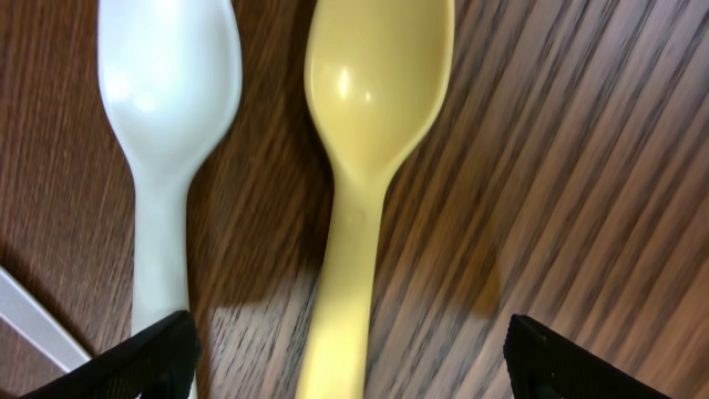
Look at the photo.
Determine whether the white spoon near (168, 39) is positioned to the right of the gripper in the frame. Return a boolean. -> false
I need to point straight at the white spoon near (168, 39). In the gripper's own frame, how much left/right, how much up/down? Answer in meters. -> 0.041 m to the left and 0.070 m up
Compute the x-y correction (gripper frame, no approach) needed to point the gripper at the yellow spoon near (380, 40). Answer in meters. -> 0.007 m to the right and 0.070 m up
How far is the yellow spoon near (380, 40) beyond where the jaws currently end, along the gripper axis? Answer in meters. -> 0.015 m
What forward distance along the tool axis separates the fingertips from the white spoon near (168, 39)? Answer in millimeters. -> 15 mm
